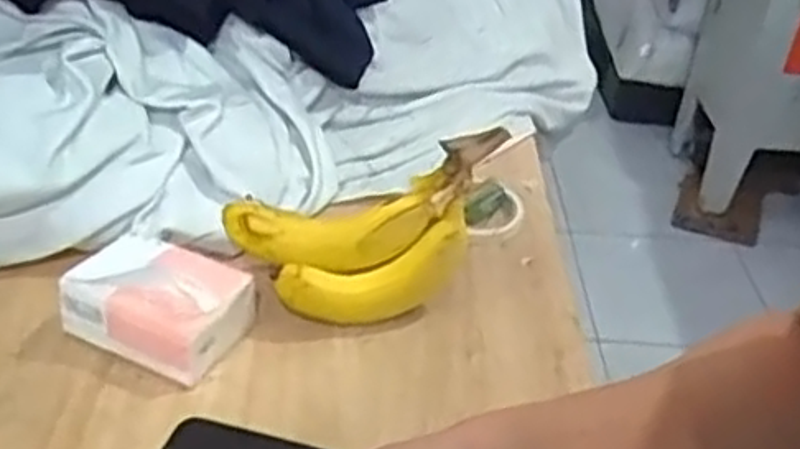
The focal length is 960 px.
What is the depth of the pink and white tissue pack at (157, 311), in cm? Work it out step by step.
Edges: (69, 269), (236, 344)
Physical size ≈ 13.9 cm
Size in the image = √((236 − 69)² + (344 − 269)²) = 183 px
Distance = focal length × physical size / size in the image = 960 × 13.9 / 183 = 72.9 cm
